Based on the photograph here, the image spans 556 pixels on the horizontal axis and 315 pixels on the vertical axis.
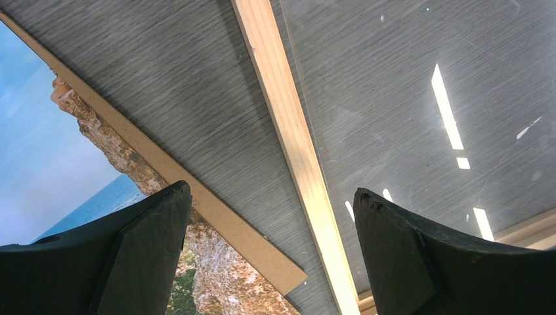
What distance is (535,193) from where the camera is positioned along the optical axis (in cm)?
26.3

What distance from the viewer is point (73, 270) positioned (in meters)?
0.06

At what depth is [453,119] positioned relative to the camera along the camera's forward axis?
217 mm

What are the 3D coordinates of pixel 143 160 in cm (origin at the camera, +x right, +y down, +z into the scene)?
(-8.4, 0.2, 17.7)

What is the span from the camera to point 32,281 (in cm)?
5.3

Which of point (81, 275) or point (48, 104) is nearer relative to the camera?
point (81, 275)

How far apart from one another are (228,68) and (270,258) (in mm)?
145

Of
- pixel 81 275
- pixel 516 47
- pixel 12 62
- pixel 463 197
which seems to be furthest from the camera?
pixel 463 197

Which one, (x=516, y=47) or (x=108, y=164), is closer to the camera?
(x=108, y=164)

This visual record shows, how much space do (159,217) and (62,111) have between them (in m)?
0.10

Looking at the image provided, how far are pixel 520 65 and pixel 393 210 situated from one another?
0.20 m

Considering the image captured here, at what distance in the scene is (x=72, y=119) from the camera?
161mm

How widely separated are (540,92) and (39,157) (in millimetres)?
358

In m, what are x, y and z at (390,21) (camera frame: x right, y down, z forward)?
(0.072, -0.088, 0.181)

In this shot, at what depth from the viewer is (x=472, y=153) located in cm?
23.2

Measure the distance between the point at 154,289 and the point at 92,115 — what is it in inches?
4.36

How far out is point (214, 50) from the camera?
16.6 cm

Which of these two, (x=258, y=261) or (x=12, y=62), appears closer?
(x=12, y=62)

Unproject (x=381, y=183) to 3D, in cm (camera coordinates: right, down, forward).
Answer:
(8.2, 2.1, 22.4)

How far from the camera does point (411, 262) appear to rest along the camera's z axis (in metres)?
0.09

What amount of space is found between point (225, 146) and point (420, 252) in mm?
135

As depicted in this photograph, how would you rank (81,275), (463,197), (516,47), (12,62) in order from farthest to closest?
(463,197) → (516,47) → (12,62) → (81,275)

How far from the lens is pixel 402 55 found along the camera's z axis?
0.19m
